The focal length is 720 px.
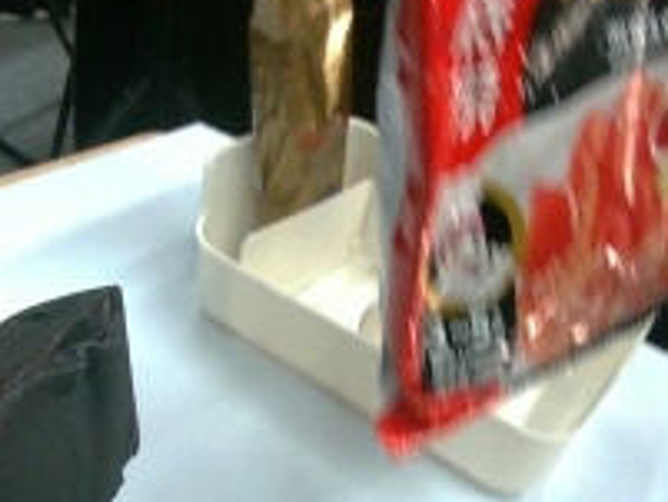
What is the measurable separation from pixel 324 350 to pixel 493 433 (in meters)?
0.095

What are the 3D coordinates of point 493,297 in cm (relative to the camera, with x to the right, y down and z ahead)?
(4.4, 1.3, 19.3)

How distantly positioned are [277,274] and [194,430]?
0.105m

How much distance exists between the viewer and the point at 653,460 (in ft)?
1.277

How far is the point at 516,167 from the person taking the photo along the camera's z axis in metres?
0.182

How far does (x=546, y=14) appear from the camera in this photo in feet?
0.561

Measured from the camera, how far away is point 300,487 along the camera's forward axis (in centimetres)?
32.7

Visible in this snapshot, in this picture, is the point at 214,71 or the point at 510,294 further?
the point at 214,71

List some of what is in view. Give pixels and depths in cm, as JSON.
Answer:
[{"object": "crinkled gold packet", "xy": [300, 74], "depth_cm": 38.0}]

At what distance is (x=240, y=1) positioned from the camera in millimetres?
1366

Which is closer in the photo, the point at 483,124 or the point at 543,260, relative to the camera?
the point at 483,124

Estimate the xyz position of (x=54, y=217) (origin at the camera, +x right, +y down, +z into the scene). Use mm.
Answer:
(-172, -20, 471)

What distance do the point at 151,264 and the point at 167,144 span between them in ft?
0.556

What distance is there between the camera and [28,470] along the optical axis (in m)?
0.068

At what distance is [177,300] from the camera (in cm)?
42.5

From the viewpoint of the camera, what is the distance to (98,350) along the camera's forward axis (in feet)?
0.262

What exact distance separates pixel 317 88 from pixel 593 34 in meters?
0.223

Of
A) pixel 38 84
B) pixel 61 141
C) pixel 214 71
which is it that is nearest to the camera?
pixel 214 71
